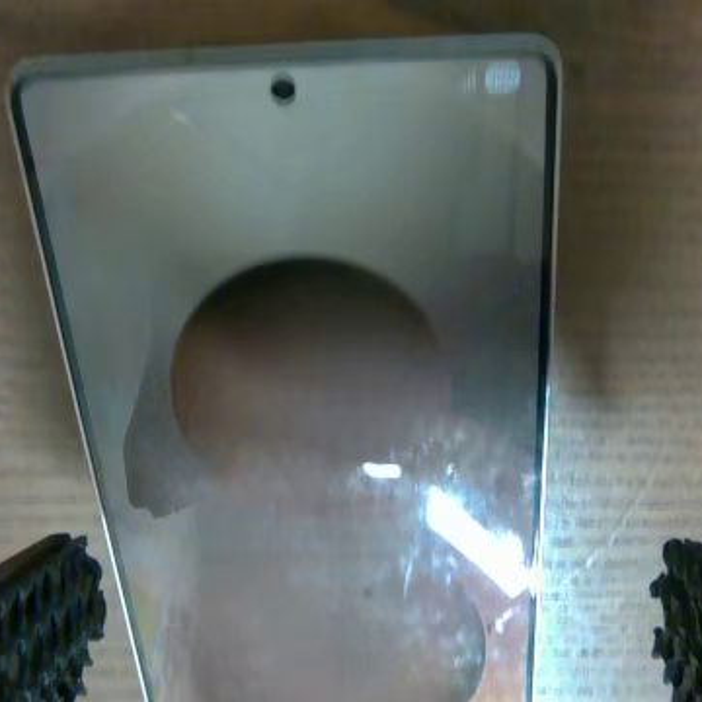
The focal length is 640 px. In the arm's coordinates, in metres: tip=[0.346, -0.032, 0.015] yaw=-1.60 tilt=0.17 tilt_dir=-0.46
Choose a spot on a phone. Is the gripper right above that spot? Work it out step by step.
Phone: pixel (295, 194)
Going straight down, the gripper lands at: (380, 503)
Gap right in the image ~ -0.013 m
Gap up in the image ~ 0.055 m
Image right, in the arm's axes = (cos(yaw), sin(yaw)) = (cos(-1.60), sin(-1.60)) = (-0.029, -1.000)
Image up, in the arm's axes = (-sin(yaw), cos(yaw)) = (1.000, -0.029)
Move = gap right * image right + gap up * image up = -0.013 * (-0.029, -1.000) + 0.055 * (1.000, -0.029) = (0.055, 0.011) m
Target = tip + move = (0.346, -0.032) + (0.055, 0.011) = (0.401, -0.021) m
Length of the move = sqrt(0.055**2 + 0.011**2) = 0.056 m
Lined up (within 0.02 m)? 0.056 >= 0.02, so no
